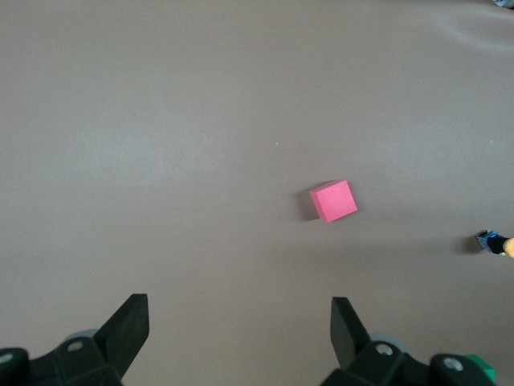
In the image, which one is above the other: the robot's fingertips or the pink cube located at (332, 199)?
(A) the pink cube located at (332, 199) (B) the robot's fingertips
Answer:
(A) the pink cube located at (332, 199)
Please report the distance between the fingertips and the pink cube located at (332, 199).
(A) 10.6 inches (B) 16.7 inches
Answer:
(B) 16.7 inches
